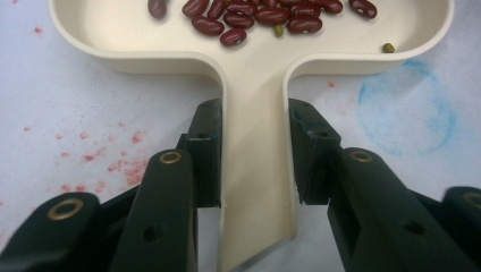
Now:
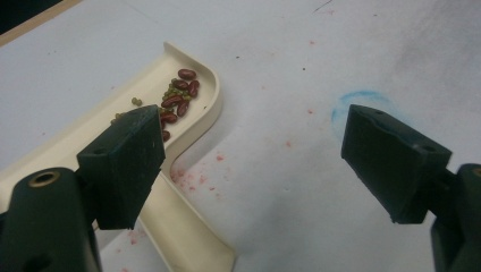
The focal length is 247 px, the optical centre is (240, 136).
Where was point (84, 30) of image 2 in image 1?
out of view
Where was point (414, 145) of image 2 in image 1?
on the gripper
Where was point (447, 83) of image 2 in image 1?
out of view
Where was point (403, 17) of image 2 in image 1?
out of view
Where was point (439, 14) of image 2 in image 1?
out of view
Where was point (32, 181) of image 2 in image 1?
on the gripper
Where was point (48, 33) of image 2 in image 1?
out of view
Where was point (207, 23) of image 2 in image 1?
out of view
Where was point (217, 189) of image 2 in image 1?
hidden
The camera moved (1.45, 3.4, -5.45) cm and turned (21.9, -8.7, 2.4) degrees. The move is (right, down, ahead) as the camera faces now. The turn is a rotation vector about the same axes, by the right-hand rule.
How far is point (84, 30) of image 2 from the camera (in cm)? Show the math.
Match in image 1: out of view, so can't triangulate
Depth by eye ≈ 29.3 cm
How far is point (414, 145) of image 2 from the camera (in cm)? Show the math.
Match in image 1: it moves with the camera, so can't triangulate
Depth by eye ≈ 7.1 cm
